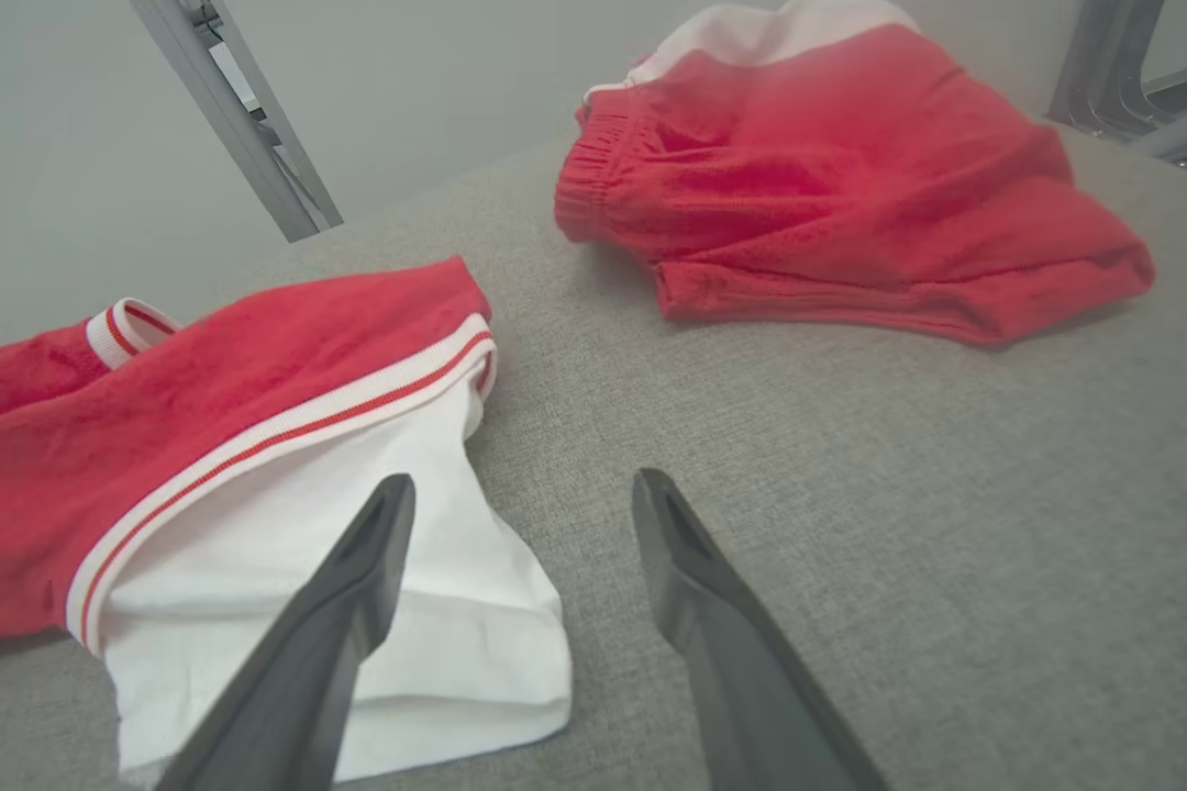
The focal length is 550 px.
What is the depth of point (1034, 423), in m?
0.126
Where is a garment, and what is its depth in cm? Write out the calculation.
Location: (827, 185)
Endpoints: (577, 142), (1071, 183)
Size in pixels = √((1071 - 577)² + (183 - 142)²) = 496 px
Actual size ≈ 14.0 cm
Depth = focal length × actual size / size in pixels = 550 × 14.0 / 496 = 15.5 cm
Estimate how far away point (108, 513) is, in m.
0.147
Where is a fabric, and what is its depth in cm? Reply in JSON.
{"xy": [953, 492], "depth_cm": 12.1}
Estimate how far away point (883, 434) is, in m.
0.135
